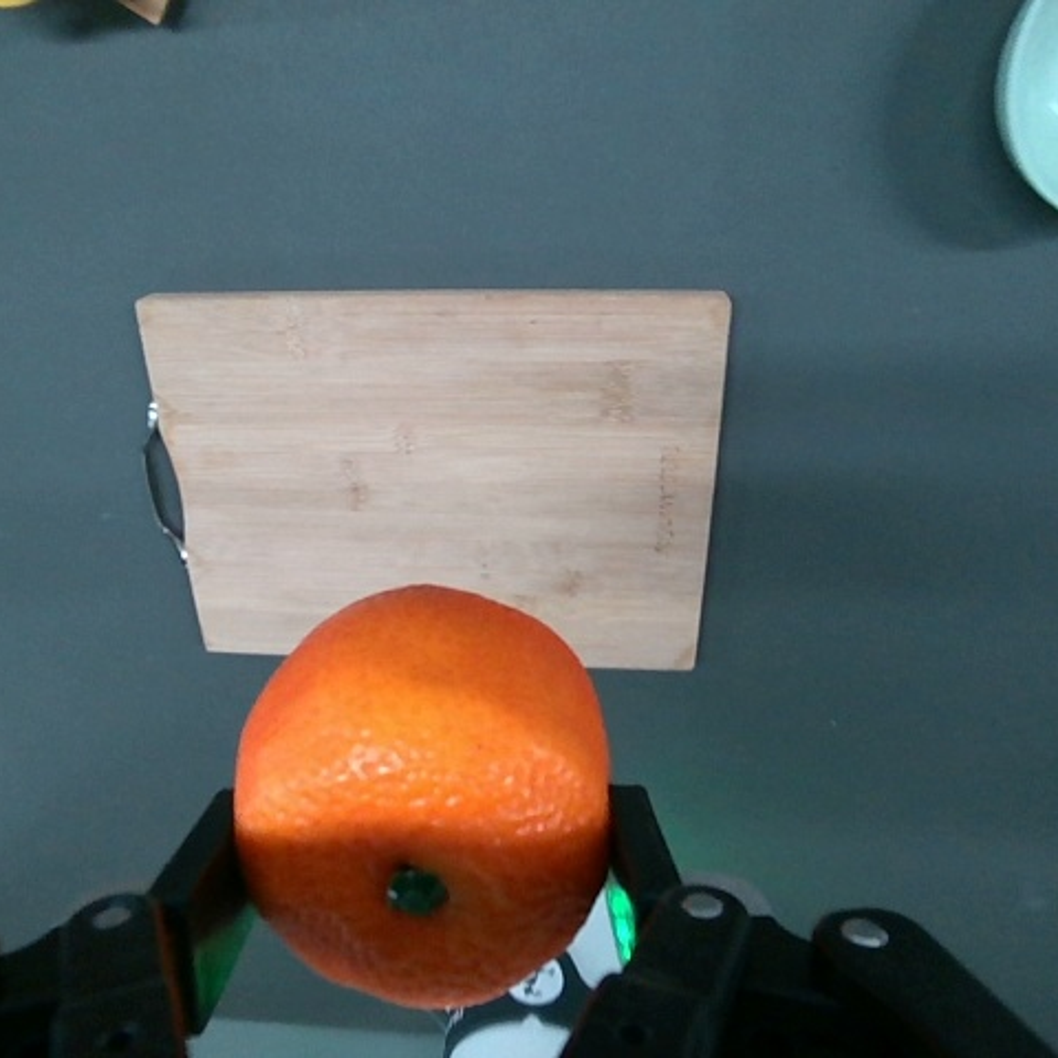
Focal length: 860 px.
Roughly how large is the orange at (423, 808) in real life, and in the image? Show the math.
True span ~ 7.1 cm
Endpoints: (423, 587), (423, 1006)
Apparent span = 1006 - 587 = 419 px
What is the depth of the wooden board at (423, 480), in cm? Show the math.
True span ~ 32.3 cm
Endpoints: (179, 480), (713, 480)
Apparent span = 713 - 179 = 534 px
Depth = focal length * true span / apparent span = 860 * 32.3 / 534 = 52.0 cm
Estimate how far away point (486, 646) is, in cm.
14.6
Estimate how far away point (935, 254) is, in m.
0.440
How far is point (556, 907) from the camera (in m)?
0.136
